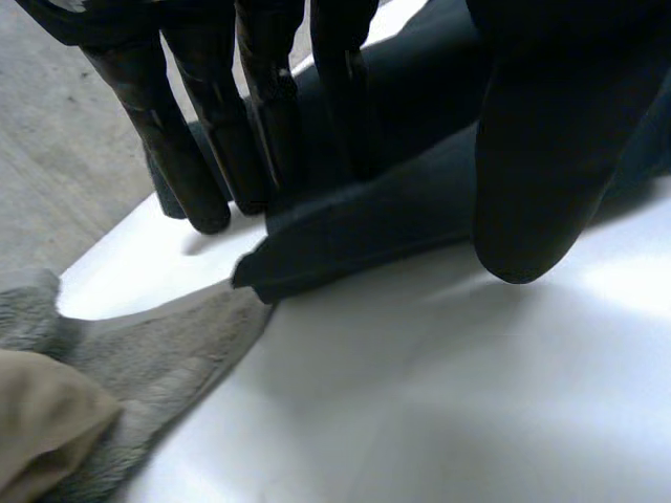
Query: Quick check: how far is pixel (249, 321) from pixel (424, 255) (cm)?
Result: about 8.0 centimeters
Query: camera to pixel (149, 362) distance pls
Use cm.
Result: about 19.8 centimeters
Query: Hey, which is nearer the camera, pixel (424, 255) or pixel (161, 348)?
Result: pixel (424, 255)
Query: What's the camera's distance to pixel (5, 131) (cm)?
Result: about 48.4 centimeters
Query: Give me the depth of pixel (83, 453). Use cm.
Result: about 13.6 centimeters
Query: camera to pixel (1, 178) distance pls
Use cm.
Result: about 48.0 centimeters
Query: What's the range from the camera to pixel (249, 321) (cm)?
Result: about 17.9 centimeters
